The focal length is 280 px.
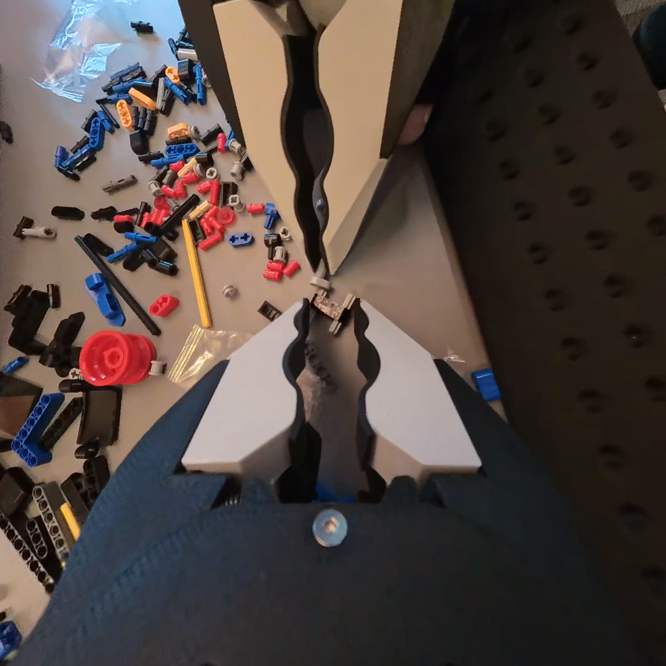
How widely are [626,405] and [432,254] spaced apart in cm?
10.3

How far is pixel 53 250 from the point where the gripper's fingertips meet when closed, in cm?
20.6

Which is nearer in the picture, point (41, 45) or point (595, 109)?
point (595, 109)

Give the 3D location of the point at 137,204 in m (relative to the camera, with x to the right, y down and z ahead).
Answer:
(-0.133, -0.087, 0.190)

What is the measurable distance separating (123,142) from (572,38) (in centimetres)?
27.2

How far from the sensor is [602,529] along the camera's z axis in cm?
10.8

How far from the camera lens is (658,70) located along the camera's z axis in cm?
23.9

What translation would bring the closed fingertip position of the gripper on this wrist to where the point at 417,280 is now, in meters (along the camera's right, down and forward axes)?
(0.046, -0.013, 0.000)

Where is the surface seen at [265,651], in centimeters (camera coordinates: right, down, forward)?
(-0.9, 4.2, 3.7)

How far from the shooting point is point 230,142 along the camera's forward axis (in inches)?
6.89

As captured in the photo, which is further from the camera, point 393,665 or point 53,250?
point 53,250

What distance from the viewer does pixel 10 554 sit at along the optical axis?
0.558ft

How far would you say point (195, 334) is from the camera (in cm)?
16.5

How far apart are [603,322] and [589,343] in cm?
1.0

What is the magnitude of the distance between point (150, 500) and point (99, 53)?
0.321 meters

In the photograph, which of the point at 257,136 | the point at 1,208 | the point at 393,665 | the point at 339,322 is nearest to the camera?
the point at 393,665

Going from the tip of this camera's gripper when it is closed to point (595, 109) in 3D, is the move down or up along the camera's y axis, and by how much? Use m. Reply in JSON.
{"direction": "up", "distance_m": 0.087}

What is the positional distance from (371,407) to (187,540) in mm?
48

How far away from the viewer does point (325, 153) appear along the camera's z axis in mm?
163

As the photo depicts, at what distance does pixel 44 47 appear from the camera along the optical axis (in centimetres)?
22.6

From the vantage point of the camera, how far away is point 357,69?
9.0 centimetres

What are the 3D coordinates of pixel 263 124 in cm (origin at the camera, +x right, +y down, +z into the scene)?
(-2.7, -8.2, 11.0)

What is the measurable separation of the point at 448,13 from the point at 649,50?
1.066 ft

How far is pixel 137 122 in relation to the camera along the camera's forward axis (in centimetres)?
19.4

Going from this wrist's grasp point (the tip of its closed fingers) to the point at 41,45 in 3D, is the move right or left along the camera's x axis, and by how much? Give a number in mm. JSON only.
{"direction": "left", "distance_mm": 236}

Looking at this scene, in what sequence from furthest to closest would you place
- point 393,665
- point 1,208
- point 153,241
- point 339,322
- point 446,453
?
1. point 1,208
2. point 153,241
3. point 339,322
4. point 446,453
5. point 393,665

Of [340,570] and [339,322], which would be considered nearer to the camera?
[340,570]
